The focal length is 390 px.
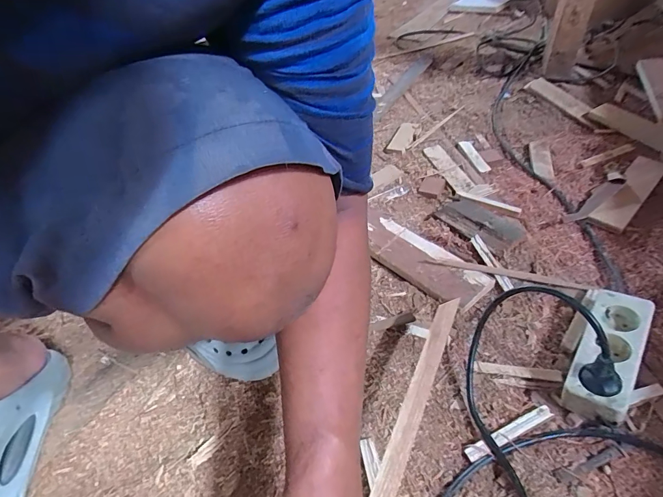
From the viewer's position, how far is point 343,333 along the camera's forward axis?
0.298 m

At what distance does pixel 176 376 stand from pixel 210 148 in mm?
446

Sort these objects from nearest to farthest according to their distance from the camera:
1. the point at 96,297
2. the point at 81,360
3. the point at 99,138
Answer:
the point at 99,138 < the point at 96,297 < the point at 81,360

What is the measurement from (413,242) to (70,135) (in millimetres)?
516

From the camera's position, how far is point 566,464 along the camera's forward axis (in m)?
0.395

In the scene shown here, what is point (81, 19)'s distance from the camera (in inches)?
6.47

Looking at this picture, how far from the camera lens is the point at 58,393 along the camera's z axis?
0.493 metres

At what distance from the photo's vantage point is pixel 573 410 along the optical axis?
43.0 centimetres

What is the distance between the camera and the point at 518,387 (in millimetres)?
457

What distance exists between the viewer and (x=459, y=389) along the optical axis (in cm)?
45.9

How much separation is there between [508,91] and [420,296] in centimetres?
68.7

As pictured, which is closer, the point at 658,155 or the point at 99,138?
the point at 99,138

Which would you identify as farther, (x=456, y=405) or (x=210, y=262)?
(x=456, y=405)

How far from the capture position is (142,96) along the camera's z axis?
152 mm

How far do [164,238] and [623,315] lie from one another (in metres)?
0.528

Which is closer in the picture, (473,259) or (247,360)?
(247,360)

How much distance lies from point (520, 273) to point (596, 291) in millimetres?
93

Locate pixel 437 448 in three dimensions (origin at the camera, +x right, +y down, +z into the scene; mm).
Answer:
(116, 219, 421)

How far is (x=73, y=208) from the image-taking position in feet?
0.490

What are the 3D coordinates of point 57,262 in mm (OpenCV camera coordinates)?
(-115, 6, 162)

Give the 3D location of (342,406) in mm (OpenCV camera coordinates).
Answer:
(8, 115, 280)

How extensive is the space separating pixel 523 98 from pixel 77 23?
973 millimetres

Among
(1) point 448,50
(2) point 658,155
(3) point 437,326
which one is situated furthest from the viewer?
(1) point 448,50
